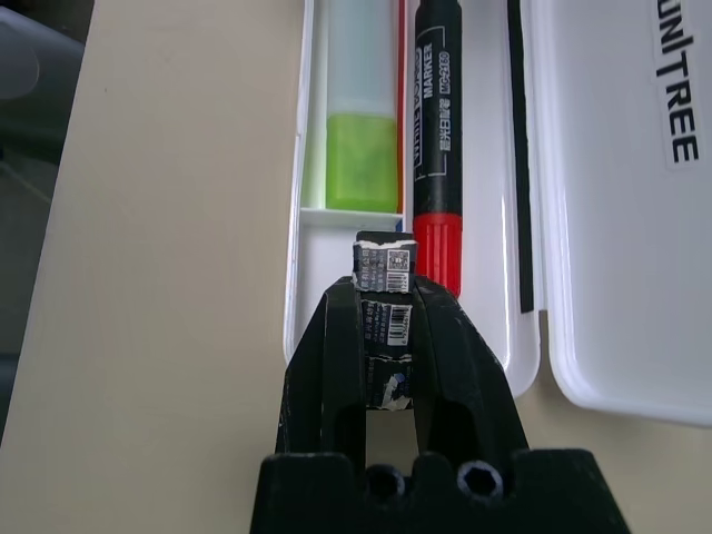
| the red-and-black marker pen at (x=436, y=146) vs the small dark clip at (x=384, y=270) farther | The red-and-black marker pen. |
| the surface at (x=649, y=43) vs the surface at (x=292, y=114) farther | The surface at (x=292, y=114). |
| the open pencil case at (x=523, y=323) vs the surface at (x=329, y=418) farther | The open pencil case at (x=523, y=323). |
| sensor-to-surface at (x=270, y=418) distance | 14.7 cm. |
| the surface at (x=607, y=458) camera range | 15.6 cm. |
